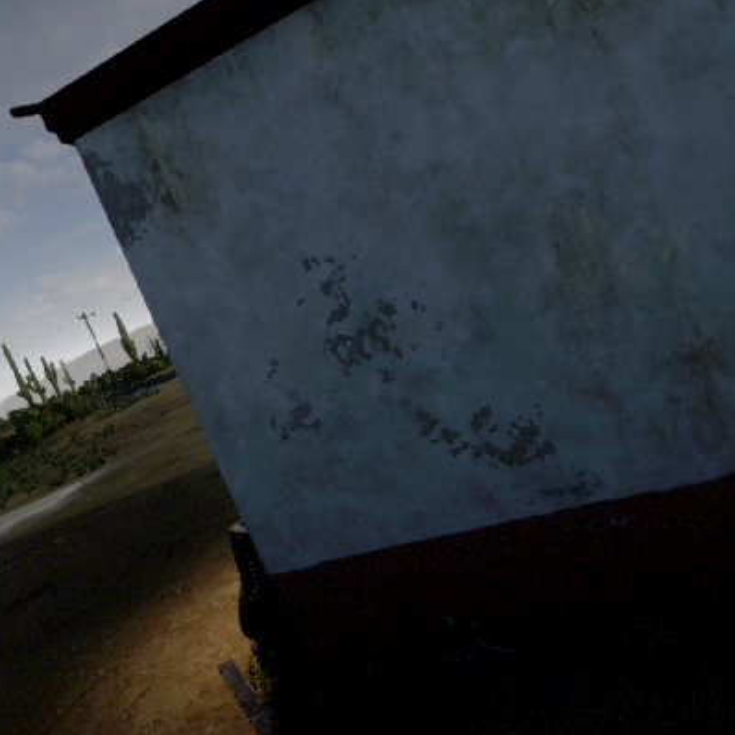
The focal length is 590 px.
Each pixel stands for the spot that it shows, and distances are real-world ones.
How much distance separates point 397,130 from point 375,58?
0.39 meters

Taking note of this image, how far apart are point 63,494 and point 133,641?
13418 mm

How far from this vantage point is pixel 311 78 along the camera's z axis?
321 cm

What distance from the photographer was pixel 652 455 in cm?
336

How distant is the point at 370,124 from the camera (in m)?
3.21

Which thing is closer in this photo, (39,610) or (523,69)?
(523,69)

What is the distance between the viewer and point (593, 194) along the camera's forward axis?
307cm

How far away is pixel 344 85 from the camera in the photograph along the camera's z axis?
10.4ft

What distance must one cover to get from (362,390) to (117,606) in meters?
5.53

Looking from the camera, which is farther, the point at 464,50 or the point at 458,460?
the point at 458,460

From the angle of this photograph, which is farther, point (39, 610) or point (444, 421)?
point (39, 610)

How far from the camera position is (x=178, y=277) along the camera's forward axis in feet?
12.2

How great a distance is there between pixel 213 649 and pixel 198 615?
828 mm

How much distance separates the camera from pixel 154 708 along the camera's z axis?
4.70 metres

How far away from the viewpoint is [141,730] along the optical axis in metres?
4.51

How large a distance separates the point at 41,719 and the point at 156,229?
4713mm

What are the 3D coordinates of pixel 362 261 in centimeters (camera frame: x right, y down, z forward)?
(-3, -62, 343)

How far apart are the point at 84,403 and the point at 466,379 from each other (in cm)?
3865

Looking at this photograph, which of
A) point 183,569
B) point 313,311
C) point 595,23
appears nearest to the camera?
point 595,23

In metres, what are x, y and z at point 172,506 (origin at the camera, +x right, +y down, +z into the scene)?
(-3.64, 2.57, 10.87)

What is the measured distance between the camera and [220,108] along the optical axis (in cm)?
336

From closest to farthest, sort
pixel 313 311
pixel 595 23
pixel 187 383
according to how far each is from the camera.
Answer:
1. pixel 595 23
2. pixel 313 311
3. pixel 187 383

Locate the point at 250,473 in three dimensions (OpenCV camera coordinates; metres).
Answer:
(-0.80, 0.71, 3.99)
